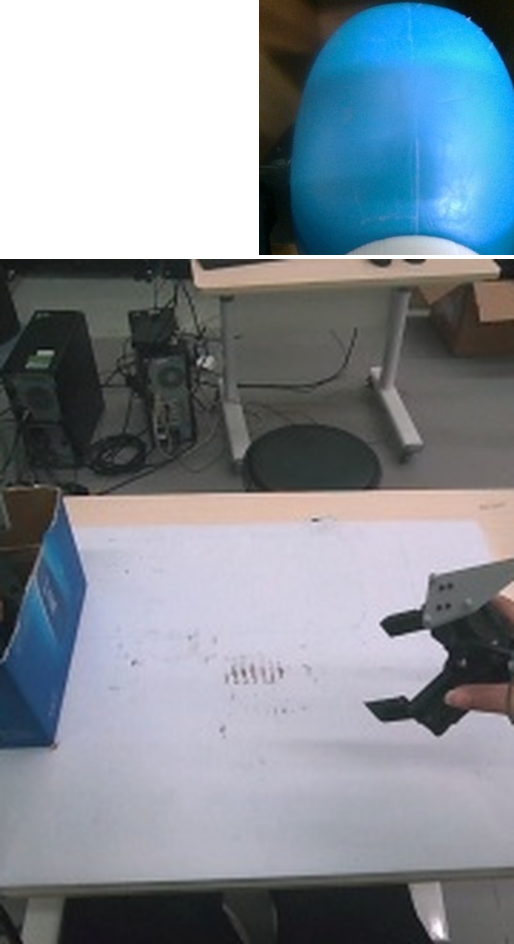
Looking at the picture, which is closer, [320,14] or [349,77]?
[349,77]

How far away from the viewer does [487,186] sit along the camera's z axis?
0.067 meters

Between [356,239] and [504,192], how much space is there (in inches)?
1.49

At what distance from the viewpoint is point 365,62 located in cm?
6.9

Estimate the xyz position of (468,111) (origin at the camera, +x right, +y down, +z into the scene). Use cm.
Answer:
(2.0, -0.4, 6.8)

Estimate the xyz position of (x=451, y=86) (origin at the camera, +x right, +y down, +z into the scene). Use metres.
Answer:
(0.016, -0.010, 0.069)

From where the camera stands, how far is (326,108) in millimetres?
70

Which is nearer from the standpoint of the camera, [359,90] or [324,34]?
[359,90]

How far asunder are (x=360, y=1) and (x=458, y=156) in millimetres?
154

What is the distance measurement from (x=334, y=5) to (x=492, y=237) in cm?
17.0

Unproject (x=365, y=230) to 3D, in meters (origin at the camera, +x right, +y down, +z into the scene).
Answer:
(-0.005, 0.024, 0.061)

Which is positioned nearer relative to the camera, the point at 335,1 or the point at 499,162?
the point at 499,162

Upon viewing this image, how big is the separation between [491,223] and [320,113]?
0.050m

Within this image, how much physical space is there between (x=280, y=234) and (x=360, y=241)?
0.114 feet

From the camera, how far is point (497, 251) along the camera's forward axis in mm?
66

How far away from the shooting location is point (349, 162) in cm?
6.5

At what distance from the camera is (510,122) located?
7.4 cm

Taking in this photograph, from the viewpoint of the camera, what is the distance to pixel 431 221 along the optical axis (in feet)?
0.199

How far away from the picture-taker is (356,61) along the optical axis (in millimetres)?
70

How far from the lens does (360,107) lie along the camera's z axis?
67mm
